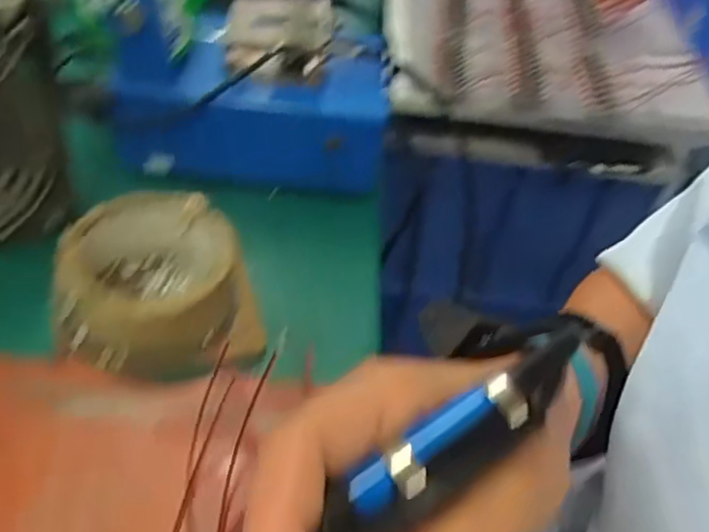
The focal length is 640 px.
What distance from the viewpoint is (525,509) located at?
0.18 meters

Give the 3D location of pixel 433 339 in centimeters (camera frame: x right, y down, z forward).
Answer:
(13.2, 12.3, 108.1)

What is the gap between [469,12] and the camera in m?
0.96

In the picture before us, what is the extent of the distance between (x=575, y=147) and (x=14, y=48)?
678 mm

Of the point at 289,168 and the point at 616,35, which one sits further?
the point at 616,35

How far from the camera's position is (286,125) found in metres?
0.41

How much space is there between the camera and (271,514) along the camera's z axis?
151 mm

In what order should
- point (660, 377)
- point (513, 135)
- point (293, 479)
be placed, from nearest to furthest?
point (293, 479) → point (660, 377) → point (513, 135)

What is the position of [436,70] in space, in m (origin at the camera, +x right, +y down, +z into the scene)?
(0.106, -0.254, 0.838)

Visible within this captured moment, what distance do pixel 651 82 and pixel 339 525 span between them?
2.786ft

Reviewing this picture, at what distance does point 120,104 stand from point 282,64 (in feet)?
0.36

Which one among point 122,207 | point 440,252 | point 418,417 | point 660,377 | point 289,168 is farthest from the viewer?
point 440,252

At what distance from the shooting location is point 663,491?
8.60 inches

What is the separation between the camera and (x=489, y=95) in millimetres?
801

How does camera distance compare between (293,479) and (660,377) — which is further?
(660,377)

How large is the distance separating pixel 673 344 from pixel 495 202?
74.7cm

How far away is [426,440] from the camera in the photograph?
0.18 m

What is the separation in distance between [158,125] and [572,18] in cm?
74.0

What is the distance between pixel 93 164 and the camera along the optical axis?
1.388ft

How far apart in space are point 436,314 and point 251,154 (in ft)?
2.25

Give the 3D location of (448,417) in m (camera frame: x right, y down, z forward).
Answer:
(0.027, 0.044, 0.186)

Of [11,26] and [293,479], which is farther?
[11,26]

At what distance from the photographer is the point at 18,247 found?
14.61 inches
